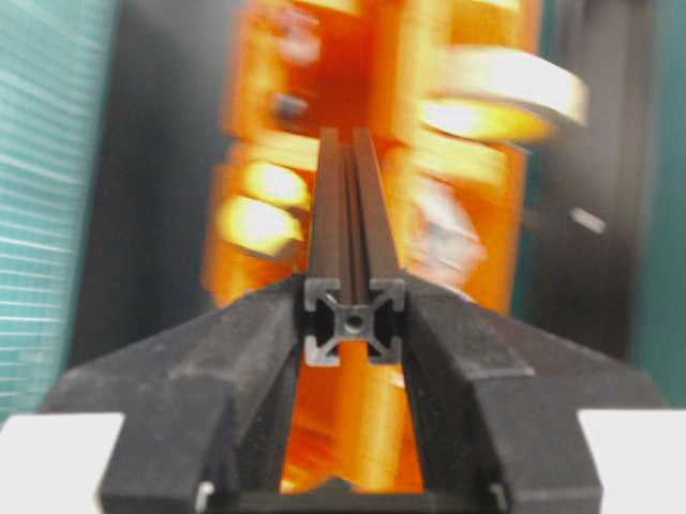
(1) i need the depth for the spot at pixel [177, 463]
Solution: 7.7 centimetres
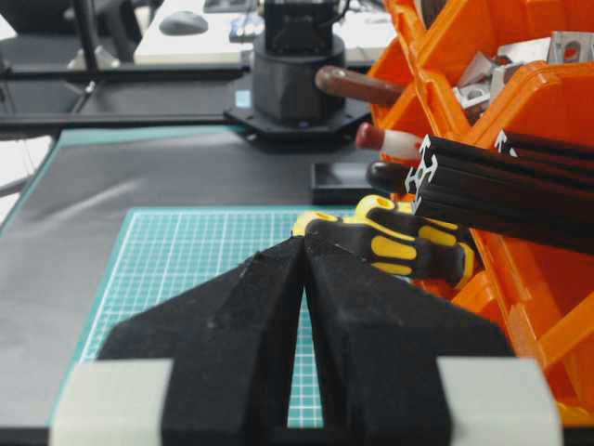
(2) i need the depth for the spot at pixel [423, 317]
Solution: 9.1 centimetres
